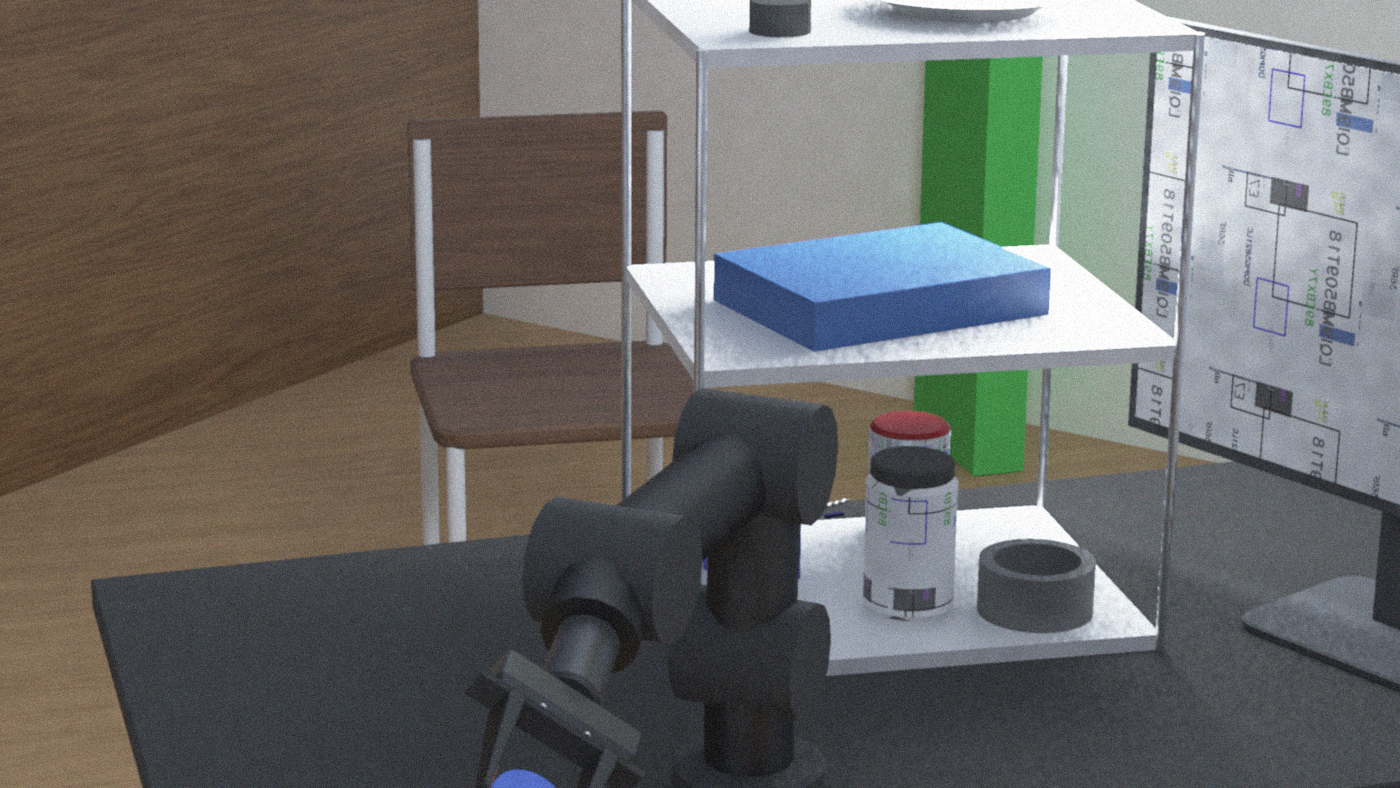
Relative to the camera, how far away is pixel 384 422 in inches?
222.82

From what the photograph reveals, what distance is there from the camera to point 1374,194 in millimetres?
2310

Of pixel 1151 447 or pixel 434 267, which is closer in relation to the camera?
pixel 434 267

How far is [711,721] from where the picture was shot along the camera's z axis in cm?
205.6

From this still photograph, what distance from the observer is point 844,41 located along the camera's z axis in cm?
216.3

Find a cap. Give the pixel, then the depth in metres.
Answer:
(780, 18), 2.171 metres

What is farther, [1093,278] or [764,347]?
[1093,278]

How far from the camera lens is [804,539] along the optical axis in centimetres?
257.3

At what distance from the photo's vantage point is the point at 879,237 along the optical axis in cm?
244.0

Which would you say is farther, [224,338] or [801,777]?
[224,338]

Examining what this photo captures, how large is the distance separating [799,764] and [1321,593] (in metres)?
0.628

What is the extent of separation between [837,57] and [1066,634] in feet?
1.809

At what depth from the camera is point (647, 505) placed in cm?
190.4

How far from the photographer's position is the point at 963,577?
2.487m

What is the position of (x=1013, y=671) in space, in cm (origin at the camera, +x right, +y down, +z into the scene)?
(26.2, 23.2, 232.5)

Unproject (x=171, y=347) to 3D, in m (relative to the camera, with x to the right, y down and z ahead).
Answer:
(-1.054, -0.093, 5.549)

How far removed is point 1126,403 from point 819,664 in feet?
11.719

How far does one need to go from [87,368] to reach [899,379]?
1665 millimetres
